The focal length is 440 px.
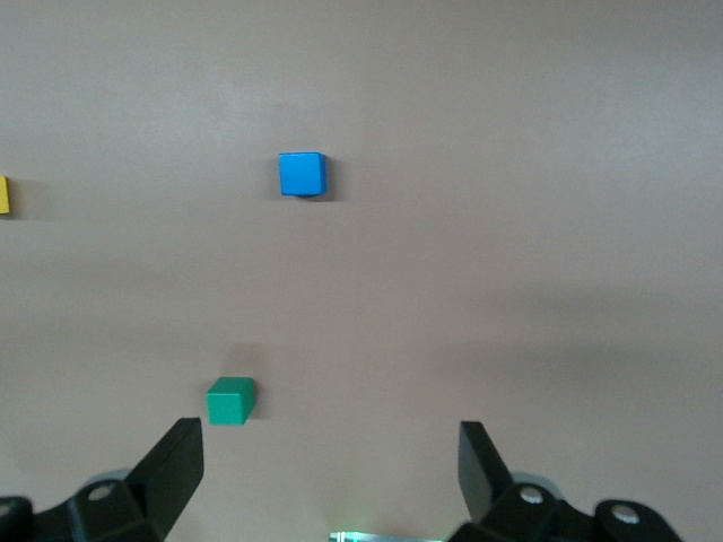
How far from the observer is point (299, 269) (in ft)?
1.984

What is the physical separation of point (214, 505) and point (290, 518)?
0.126 meters

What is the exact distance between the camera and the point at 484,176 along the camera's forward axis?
1.849 feet

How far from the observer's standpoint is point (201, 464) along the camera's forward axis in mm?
160

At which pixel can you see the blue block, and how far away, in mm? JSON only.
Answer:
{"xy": [302, 174], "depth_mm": 529}

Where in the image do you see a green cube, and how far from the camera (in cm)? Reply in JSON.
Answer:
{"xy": [232, 400], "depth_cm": 60.0}

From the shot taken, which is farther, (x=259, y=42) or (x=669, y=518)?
(x=669, y=518)

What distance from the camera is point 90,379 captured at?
0.659 m

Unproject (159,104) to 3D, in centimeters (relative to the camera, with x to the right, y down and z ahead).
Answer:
(-26.6, -21.9, 56.4)

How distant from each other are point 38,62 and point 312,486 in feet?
2.308

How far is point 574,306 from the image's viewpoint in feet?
1.951

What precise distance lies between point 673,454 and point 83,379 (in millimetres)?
887

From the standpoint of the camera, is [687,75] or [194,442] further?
[687,75]

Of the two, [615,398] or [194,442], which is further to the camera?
[615,398]

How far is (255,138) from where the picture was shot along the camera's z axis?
22.37 inches

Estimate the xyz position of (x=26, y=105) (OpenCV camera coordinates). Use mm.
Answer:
(-445, -221, 571)

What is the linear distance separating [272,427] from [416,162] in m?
0.441

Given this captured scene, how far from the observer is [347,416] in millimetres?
650

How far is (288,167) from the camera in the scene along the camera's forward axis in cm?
52.7
